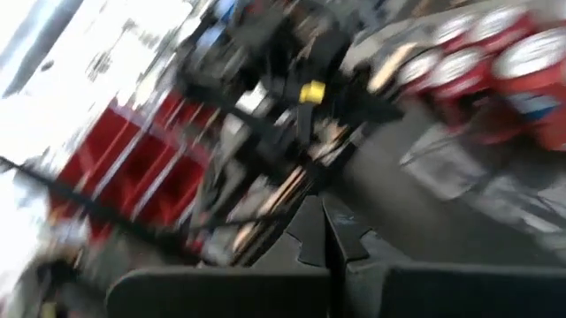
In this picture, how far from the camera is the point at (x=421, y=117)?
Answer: 555 mm.
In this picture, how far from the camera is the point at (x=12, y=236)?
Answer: 2502 mm.
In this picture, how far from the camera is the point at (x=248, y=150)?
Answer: 1039 mm.
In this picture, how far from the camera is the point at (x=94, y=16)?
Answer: 2854 mm.
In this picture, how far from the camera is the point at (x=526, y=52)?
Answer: 268 mm.
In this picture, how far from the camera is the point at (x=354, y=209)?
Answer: 548 mm.
